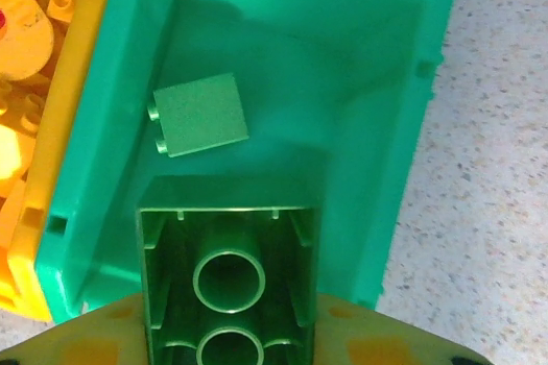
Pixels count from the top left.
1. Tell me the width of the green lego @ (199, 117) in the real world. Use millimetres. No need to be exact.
37 mm
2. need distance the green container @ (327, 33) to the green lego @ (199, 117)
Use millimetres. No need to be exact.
74 mm
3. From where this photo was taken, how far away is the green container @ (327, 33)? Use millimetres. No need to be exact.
196 mm
